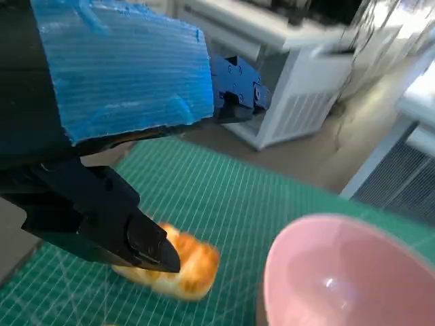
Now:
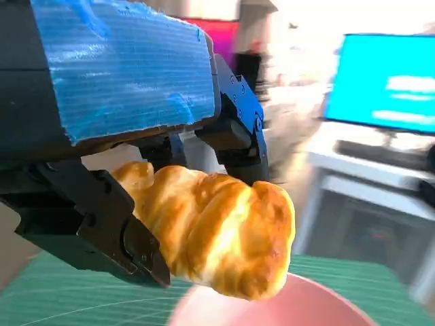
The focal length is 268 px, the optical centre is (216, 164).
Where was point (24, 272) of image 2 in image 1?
[120, 165]
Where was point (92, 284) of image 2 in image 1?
[177, 189]
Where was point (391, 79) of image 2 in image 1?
out of view
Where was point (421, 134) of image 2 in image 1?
out of view
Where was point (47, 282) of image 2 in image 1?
[140, 179]
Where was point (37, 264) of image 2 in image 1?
[130, 160]
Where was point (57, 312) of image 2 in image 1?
[150, 207]
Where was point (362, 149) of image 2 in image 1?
out of view
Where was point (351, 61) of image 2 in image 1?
out of view
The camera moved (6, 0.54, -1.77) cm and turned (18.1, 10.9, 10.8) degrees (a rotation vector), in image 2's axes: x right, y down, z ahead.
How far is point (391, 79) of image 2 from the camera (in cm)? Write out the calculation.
In image 1: out of view, so can't triangulate
Estimated depth ~ 97.4 cm
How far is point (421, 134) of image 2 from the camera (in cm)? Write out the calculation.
In image 1: out of view, so can't triangulate
Estimated depth ~ 97.9 cm
